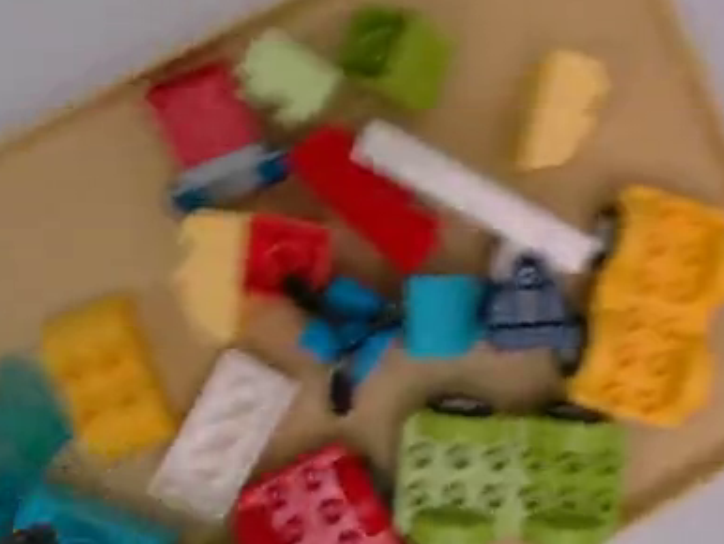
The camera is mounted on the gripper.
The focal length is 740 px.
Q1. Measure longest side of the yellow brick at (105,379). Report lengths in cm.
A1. 6.4 cm or so.

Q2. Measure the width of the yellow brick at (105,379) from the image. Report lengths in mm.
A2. Probably around 38 mm.

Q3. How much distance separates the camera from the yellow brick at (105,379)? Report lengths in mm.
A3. About 290 mm from the camera.

